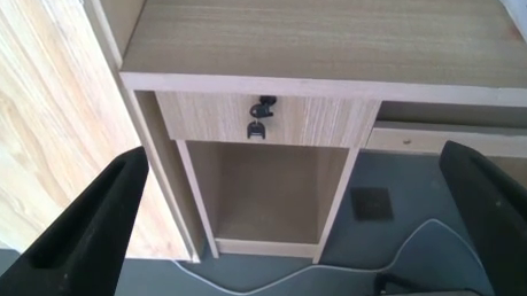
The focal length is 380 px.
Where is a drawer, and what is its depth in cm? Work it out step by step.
Pixel: (315, 121)
Edges: (163, 115), (372, 123)
Size in the image = sqrt((372 - 163)^2 + (123 - 115)^2) = 209 px
Physical size ≈ 28.2 cm
Depth = focal length * physical size / size in the image = 380 * 28.2 / 209 = 51.3 cm
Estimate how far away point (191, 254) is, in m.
0.93
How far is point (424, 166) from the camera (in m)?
1.20
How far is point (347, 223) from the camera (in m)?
1.09
